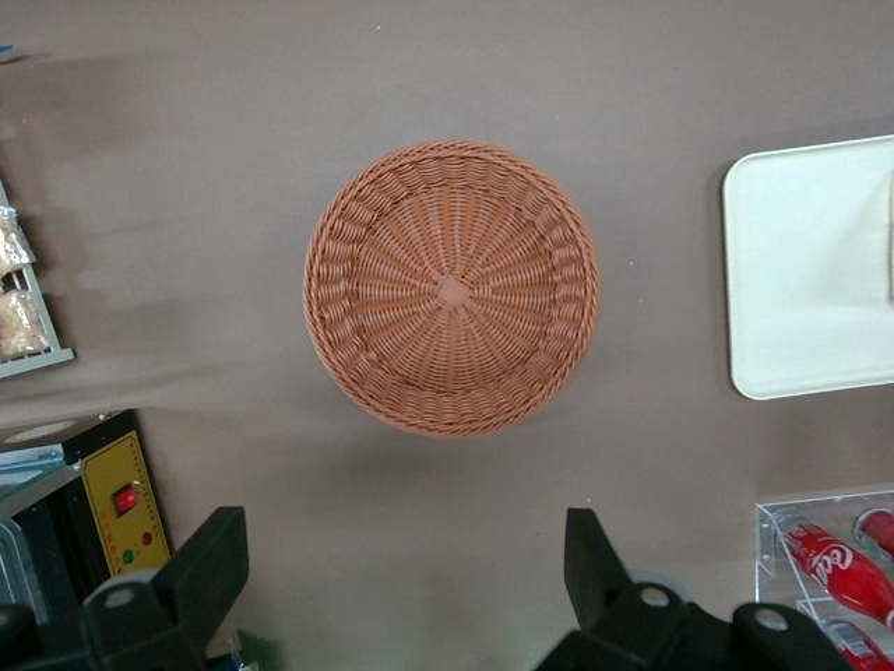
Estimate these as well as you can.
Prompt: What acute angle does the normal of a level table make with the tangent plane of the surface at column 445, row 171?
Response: approx. 33 deg

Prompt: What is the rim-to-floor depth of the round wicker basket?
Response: approx. 4.4 cm

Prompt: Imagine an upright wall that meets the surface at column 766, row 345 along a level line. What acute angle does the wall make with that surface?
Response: approx. 90 deg

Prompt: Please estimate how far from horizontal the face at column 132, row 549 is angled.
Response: approx. 88 deg

